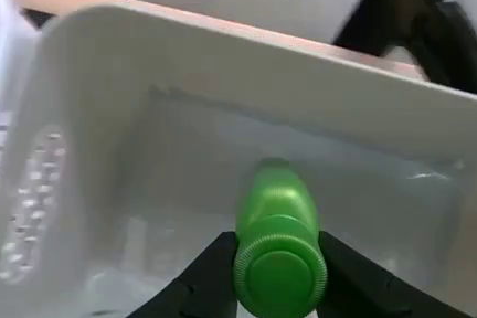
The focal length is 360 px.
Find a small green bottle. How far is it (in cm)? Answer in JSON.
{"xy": [277, 233], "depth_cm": 8.6}
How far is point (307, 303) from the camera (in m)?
0.085
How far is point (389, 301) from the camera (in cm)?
6.3
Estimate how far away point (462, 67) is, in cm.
15.2
